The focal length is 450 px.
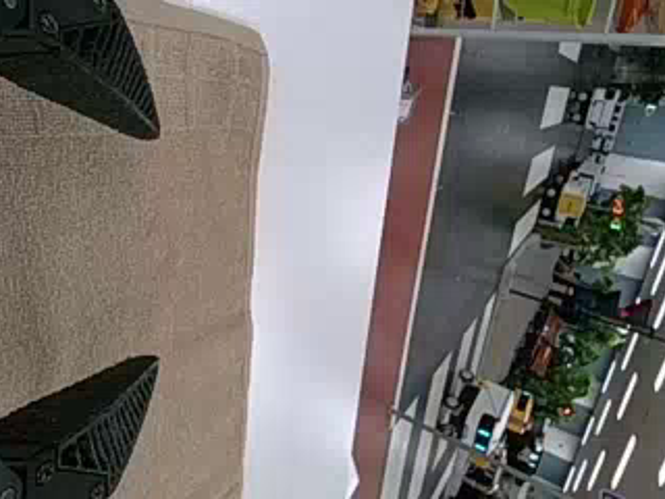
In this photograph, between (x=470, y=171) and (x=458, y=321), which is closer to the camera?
(x=470, y=171)

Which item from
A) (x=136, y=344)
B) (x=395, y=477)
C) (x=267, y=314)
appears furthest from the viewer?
(x=395, y=477)

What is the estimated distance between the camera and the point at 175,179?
0.285 m

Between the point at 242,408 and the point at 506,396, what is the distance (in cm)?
561.4

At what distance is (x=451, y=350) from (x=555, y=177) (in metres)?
4.905

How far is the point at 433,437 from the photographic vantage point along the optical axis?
5357 mm

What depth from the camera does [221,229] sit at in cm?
33.1

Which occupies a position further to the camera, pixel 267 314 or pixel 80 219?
pixel 267 314

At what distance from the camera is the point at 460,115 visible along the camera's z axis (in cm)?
318.2

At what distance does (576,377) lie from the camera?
33.365 ft

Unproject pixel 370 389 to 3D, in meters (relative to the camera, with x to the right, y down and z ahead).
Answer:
(0.292, 1.064, 3.412)

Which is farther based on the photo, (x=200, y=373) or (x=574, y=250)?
(x=574, y=250)

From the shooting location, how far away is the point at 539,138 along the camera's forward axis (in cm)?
594.3

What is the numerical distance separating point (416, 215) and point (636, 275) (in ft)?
32.086

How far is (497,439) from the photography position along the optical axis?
5.361 m

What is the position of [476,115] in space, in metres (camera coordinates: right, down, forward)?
(1.122, -1.042, 3.476)

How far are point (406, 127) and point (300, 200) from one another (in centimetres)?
239.3

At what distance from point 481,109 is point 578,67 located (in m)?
4.966

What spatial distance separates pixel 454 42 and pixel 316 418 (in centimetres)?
267.6

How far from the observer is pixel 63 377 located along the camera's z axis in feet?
0.846

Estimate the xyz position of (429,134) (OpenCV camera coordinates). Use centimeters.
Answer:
(61.1, -73.0, 283.6)

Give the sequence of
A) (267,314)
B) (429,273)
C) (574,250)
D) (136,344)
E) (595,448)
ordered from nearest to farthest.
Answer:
(136,344)
(267,314)
(429,273)
(574,250)
(595,448)

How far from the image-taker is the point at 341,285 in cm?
51.9
